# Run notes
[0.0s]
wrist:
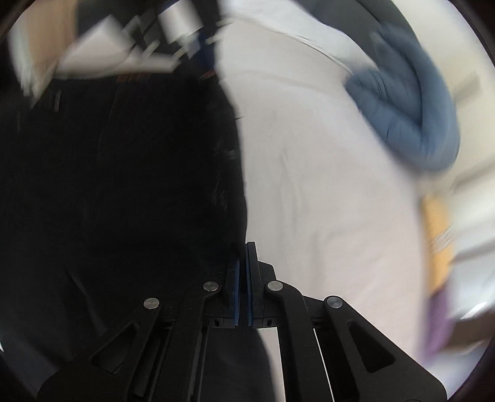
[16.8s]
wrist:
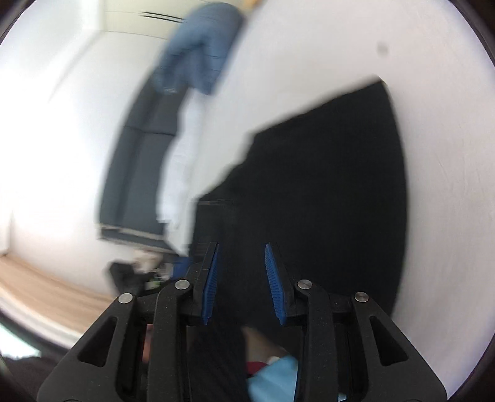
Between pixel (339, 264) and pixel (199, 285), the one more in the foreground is pixel (199, 285).
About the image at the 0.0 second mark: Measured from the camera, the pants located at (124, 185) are 182 millimeters away.
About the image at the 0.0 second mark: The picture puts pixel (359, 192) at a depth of 382 millimeters.
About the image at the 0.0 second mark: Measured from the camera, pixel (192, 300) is 71 millimeters away.
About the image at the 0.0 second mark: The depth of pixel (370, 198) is 398 millimeters.
